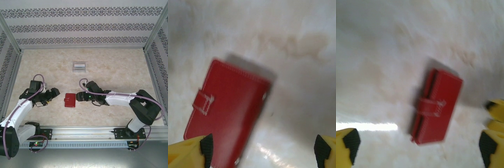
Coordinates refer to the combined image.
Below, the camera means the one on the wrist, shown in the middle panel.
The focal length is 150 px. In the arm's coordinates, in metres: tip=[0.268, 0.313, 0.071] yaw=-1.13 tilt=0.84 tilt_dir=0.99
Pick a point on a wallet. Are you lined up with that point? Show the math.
Wallet: pixel (230, 115)
Going straight down, the gripper lands at: (291, 136)
Error right in the image ≈ -0.057 m
Error up in the image ≈ 0.019 m
Image right, in the arm's axes = (cos(yaw), sin(yaw)) = (cos(-1.13), sin(-1.13)) = (0.427, -0.904)
Image up, in the arm's axes = (-sin(yaw), cos(yaw)) = (0.904, 0.427)
Move = error right × image right + error up × image up = -0.057 × (0.427, -0.904) + 0.019 × (0.904, 0.427) = (-0.007, 0.060) m
Goal = tip + move = (0.268, 0.313) + (-0.007, 0.060) = (0.261, 0.373) m
Length of the move = √((-0.007)² + 0.060²) = 0.060 m
Lined up (within 0.02 m)? 0.060 ≥ 0.02, so no
